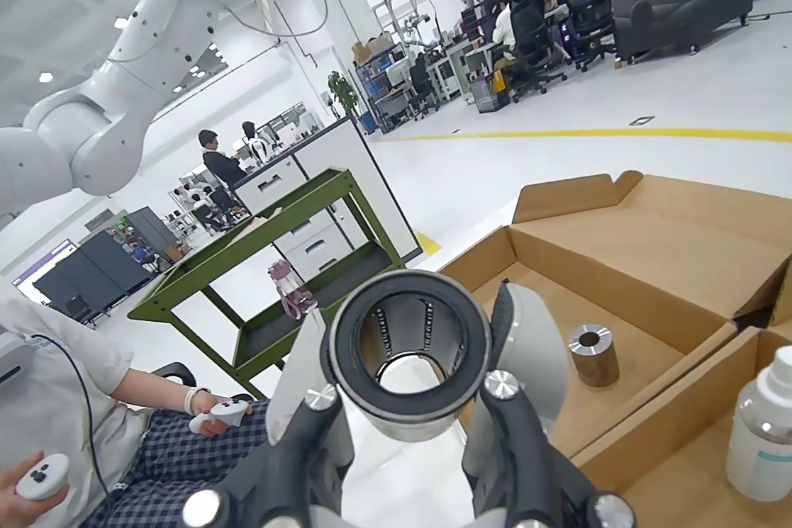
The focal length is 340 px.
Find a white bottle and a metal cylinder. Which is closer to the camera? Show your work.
White bottle: pixel (755, 450), depth ≈ 16.9 cm
Metal cylinder: pixel (591, 344), depth ≈ 31.3 cm
Compare the depths: 16.9 < 31.3
Closer: white bottle
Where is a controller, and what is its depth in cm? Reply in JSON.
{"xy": [229, 411], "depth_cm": 67.6}
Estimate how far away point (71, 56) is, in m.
4.604
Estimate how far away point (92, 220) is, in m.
5.106
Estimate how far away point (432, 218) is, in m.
2.532
